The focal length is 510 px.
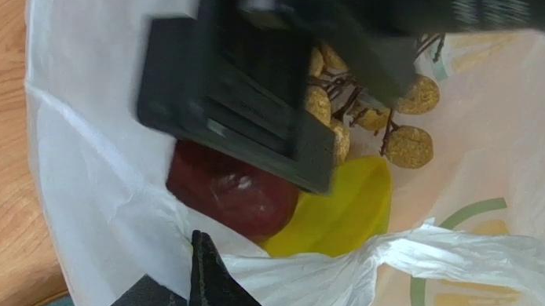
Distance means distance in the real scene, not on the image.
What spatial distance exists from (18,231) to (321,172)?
19.1cm

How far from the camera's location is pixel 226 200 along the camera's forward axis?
0.755 feet

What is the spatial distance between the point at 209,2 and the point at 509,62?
25.1cm

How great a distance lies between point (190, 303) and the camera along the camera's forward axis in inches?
3.57

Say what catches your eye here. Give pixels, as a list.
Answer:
- smooth dark red fruit (235, 190)

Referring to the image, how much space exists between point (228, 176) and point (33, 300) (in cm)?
14.7

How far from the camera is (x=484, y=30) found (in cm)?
12.9

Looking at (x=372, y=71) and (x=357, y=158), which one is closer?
(x=372, y=71)

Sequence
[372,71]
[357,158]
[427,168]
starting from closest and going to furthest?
1. [372,71]
2. [357,158]
3. [427,168]

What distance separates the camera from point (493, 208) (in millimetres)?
318

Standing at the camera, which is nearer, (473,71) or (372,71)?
(372,71)

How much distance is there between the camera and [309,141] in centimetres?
15.9

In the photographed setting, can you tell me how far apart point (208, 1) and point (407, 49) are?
6.4 centimetres

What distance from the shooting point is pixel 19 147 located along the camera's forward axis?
10.48 inches

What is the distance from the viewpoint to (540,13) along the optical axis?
0.392 feet

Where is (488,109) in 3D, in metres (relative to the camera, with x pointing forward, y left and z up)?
(0.317, -0.122, 0.024)

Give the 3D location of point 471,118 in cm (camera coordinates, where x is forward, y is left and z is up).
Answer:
(31.5, -11.2, 1.9)

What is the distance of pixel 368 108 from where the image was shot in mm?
286
